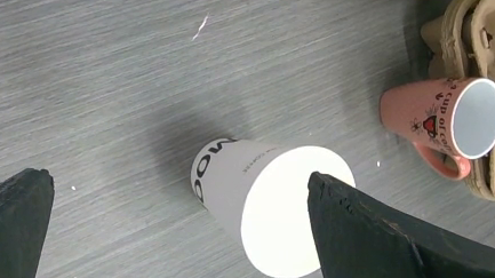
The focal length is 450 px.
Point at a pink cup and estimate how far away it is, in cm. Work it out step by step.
Location: (447, 121)
Edges: (414, 82), (491, 149)
Apparent size = √((491 − 414)² + (149 − 82)²) = 102 px
Actual size ≈ 8.6 cm
Depth = focal length × actual size / apparent size = 450 × 8.6 / 102 = 37.9 cm
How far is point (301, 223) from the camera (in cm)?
28.6
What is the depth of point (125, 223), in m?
0.358
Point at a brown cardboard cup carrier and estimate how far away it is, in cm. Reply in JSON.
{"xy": [490, 33], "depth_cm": 45.0}
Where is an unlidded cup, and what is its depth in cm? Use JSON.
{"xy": [249, 184], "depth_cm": 27.1}
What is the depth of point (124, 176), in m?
0.352
